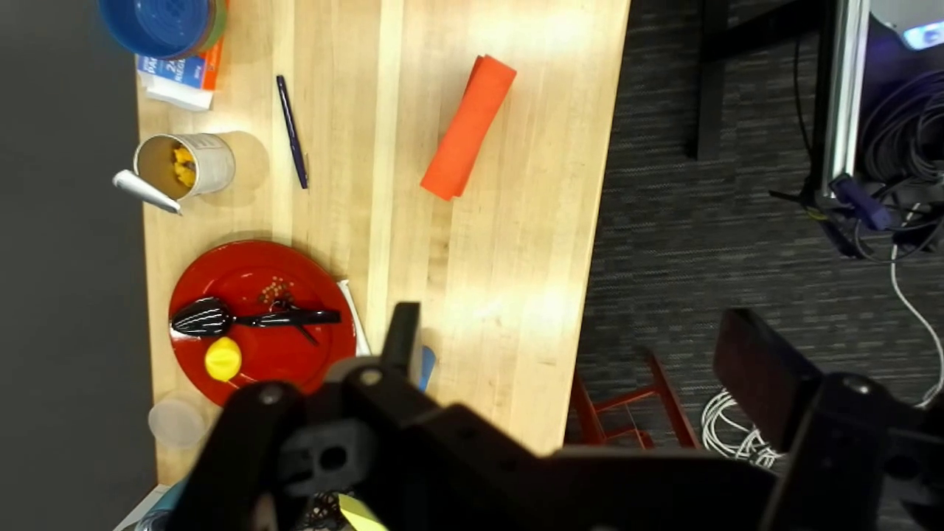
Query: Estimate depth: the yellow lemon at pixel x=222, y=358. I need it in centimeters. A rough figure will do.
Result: 72
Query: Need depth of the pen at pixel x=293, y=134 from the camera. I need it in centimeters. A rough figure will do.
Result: 68
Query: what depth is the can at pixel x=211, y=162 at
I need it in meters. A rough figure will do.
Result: 0.65
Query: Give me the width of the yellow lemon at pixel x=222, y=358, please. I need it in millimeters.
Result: 53
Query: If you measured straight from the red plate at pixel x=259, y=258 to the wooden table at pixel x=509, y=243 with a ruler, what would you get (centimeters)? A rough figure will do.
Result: 33
